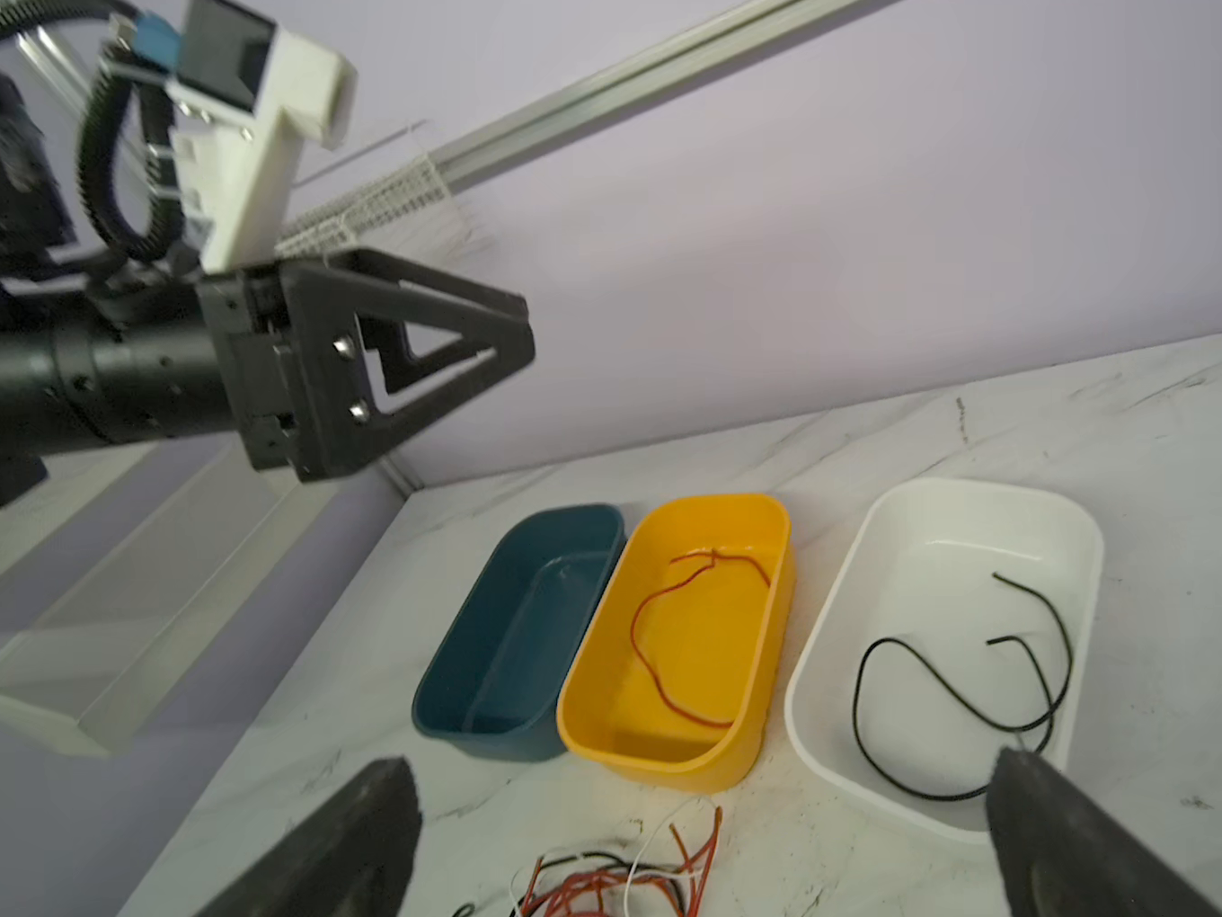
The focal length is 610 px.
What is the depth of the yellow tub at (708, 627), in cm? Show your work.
Actual size ~ 25.3 cm
Edge pixels: (647, 782), (709, 496)
Size in pixels = sqrt((709 - 647)**2 + (782 - 496)**2) = 293 px
Distance from the camera = focal length * actual size / size in pixels = 610 * 25.3 / 293 = 52.7 cm
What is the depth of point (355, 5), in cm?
58.2
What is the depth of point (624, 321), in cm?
74.5
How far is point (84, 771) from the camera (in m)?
0.617
